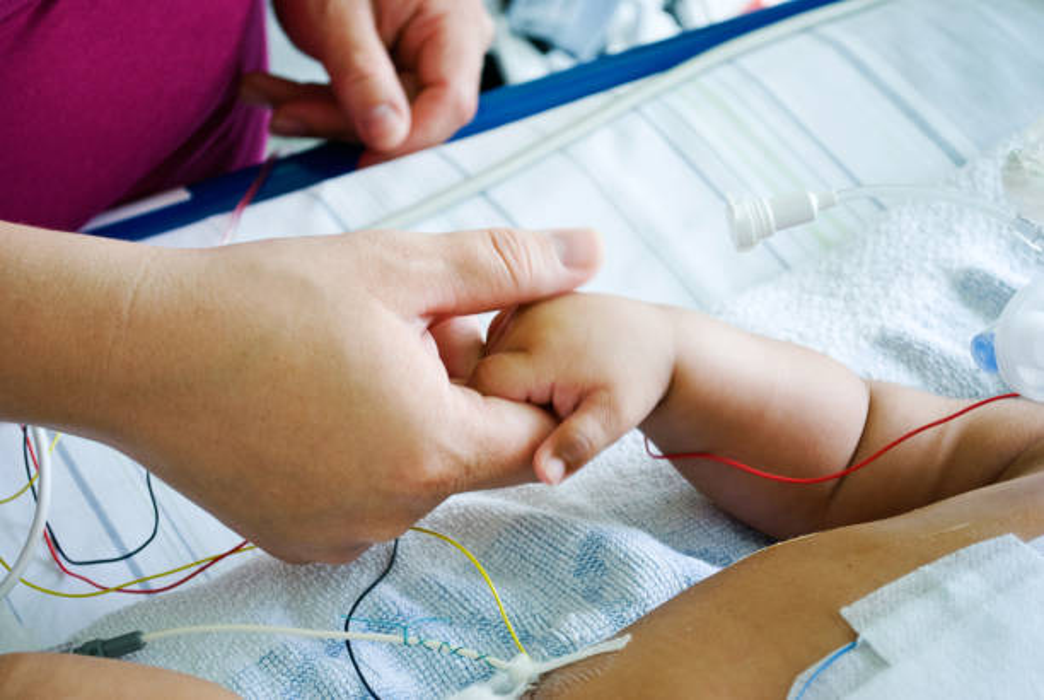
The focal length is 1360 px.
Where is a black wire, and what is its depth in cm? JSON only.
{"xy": [55, 536], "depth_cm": 40.3}
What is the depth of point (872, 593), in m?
0.325
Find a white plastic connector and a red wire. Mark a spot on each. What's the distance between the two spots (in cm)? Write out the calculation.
White plastic connector: at (773, 215), depth ≈ 37.9 cm
Red wire: at (836, 473), depth ≈ 39.4 cm
Difference across the image ≈ 7.6 cm
Depth difference = 39.4 - 37.9 = 1.5 cm
Distance = √(difference across the image² + depth difference²) = √(7.6² + 1.5²) = 7.7 cm
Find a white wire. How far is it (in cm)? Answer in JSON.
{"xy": [330, 635], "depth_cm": 35.2}
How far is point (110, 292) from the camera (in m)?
0.318
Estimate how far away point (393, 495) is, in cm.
33.2
